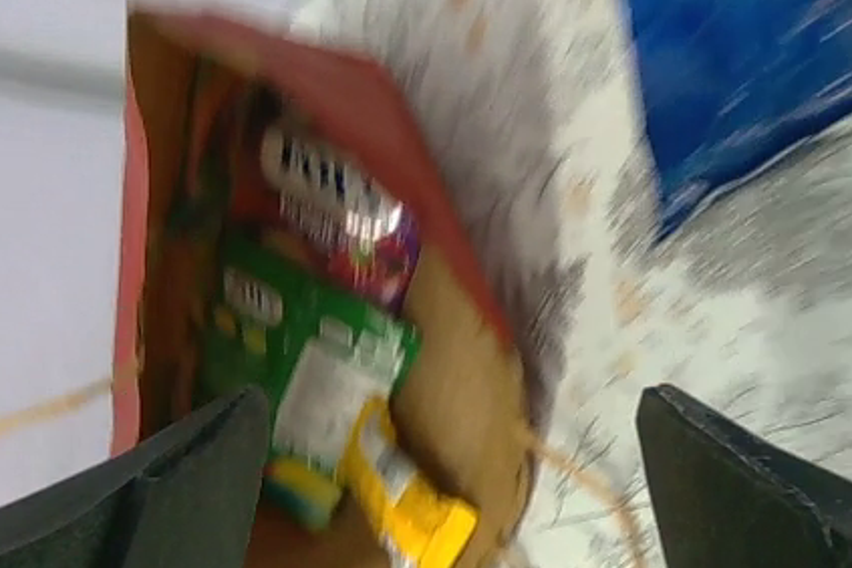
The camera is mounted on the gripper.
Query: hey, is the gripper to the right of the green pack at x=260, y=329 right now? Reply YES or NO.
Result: YES.
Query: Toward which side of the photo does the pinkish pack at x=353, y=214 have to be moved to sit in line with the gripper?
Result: Right.
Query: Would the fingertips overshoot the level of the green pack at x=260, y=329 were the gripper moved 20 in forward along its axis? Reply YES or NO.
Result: YES.
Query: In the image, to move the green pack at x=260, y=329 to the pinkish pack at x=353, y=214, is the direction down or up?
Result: Up.
